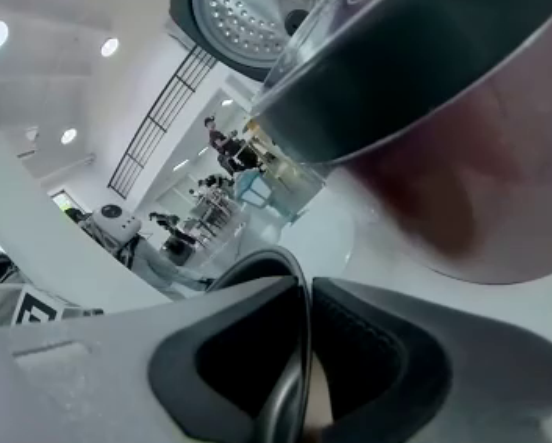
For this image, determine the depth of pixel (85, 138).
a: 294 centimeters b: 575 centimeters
b

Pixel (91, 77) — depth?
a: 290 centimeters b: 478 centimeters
b

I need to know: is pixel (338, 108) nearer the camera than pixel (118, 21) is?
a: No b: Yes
b

